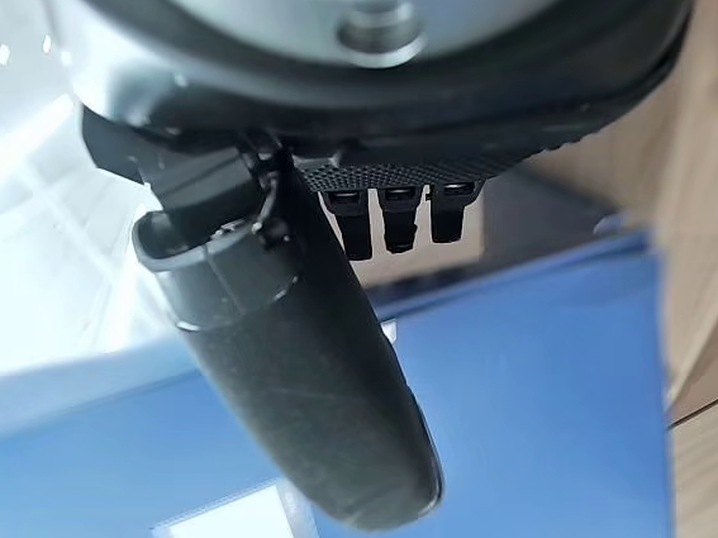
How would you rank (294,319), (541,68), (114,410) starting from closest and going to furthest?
(541,68) < (294,319) < (114,410)

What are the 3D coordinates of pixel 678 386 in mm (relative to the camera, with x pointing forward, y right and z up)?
(479, 404, -150)

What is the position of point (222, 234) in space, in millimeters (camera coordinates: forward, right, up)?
(64, -23, 6)

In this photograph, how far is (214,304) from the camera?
6.7 centimetres

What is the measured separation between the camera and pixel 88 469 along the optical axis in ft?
0.47

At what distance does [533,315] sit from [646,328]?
66mm

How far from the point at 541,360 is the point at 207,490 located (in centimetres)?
15.7

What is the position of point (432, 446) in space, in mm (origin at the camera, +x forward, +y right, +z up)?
(101, 20, -48)

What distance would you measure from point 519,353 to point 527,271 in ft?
0.12

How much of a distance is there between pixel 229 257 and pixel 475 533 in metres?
0.21

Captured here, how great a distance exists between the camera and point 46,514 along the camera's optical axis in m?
0.14

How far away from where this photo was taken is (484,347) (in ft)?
0.50

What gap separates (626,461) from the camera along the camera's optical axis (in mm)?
200

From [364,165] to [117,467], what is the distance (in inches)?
6.13

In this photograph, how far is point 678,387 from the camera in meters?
0.48

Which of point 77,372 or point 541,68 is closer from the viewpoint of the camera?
point 541,68

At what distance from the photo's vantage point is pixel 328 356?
0.08 m

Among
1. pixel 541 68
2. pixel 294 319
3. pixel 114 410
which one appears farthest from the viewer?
pixel 114 410

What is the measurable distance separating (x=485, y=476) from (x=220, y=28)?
0.649 feet

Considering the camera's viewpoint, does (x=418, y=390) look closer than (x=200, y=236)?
No

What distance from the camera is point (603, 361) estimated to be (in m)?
0.17

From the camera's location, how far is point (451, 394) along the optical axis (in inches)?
6.16

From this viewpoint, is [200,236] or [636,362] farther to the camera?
[636,362]
